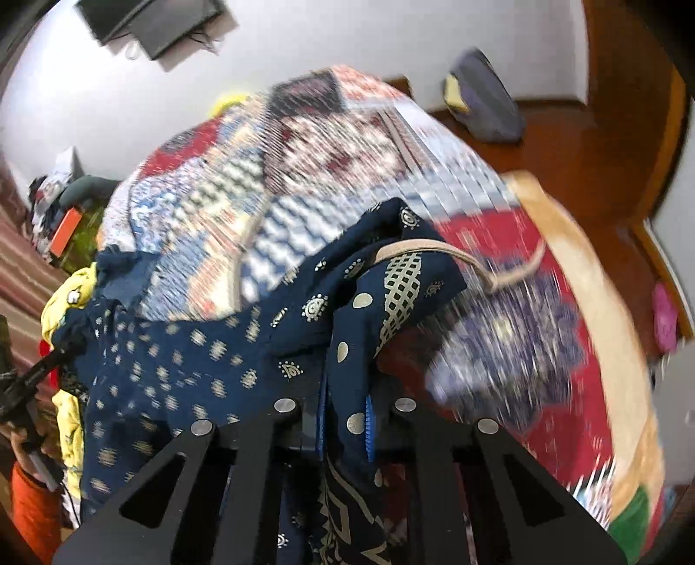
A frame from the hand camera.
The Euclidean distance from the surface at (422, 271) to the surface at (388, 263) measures 1.6 cm.
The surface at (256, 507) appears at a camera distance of 4.2 cm.
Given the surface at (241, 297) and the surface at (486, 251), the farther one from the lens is the surface at (241, 297).
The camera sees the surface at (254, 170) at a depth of 35.6 cm.
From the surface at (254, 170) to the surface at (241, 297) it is 23.8 cm.
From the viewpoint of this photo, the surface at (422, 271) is 11.5 cm away.
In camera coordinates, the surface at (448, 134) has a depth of 30.7 cm.
